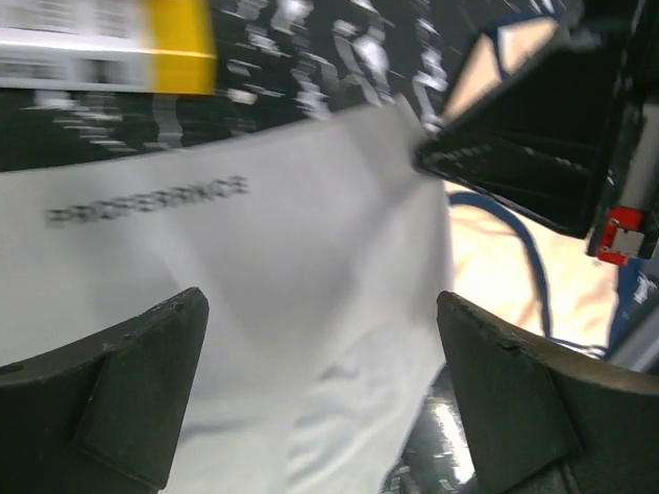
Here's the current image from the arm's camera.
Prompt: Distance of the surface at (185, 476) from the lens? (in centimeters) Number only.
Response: 17.7

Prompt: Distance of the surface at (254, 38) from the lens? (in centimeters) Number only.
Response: 19.5

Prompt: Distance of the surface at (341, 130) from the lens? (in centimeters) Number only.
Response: 21.4

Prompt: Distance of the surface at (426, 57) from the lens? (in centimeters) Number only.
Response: 23.9

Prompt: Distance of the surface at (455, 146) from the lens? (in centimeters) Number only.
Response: 16.6

